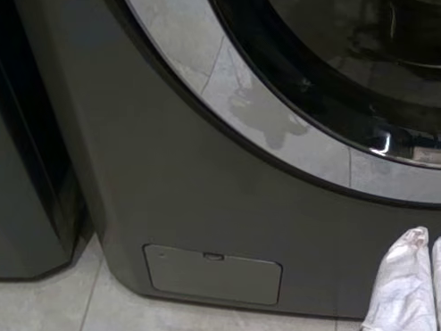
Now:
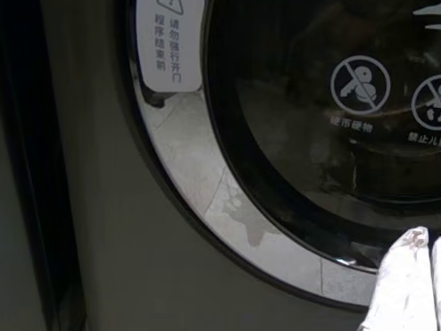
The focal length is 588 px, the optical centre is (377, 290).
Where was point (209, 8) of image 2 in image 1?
out of view
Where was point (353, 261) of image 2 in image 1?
[384, 149]
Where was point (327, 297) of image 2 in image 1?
[353, 189]
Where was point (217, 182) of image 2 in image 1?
[212, 51]
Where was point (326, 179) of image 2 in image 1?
[357, 40]
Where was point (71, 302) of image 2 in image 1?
[70, 176]
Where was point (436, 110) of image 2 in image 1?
out of view
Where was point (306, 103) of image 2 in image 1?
out of view
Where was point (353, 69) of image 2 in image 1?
out of view
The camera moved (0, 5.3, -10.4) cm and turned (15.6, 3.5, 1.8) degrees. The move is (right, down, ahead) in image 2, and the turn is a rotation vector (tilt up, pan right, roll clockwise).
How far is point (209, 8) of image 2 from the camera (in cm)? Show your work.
In image 1: out of view, so can't triangulate
Depth ≈ 45.7 cm
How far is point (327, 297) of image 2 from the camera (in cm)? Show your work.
In image 1: (353, 189)
Lens distortion: small
Without the rotation = (353, 189) rotated by (-15.6, -3.5, -1.8) degrees = (316, 352)
Shift in y = 352 - 297 = 55 px
Pixels from centre = 352 - 290 = 62 px
Depth = (focal length · move down - pixels from centre · move ahead) / shift = (588 · 5.3 - 62 · (-10.4)) / 55 = (3116.4 - (-644.8)) / 55 = 3761.2 / 55 = 68.4 cm
